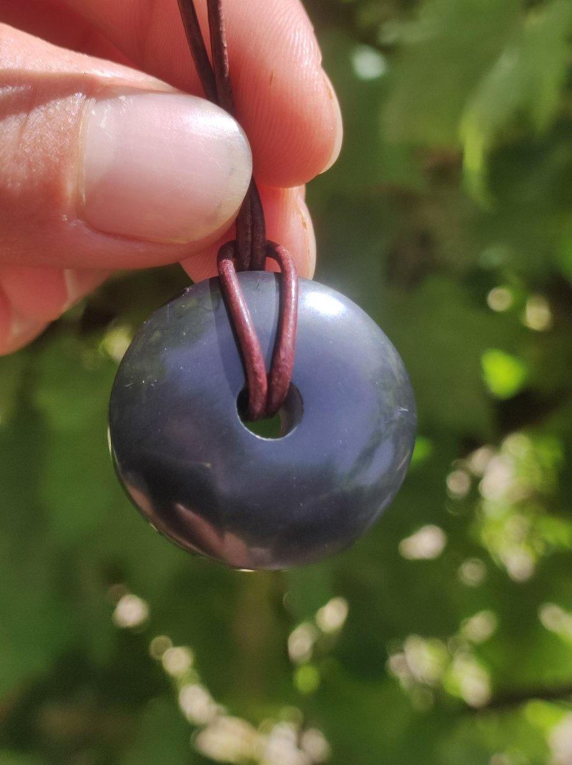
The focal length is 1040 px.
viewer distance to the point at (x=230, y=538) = 10.1 cm.
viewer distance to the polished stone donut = 10.0 cm.
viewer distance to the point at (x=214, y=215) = 12.1 cm.
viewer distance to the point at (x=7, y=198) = 11.2 cm.
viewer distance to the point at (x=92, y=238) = 12.2 cm.
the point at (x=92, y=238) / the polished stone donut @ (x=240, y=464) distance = 3.8 cm.
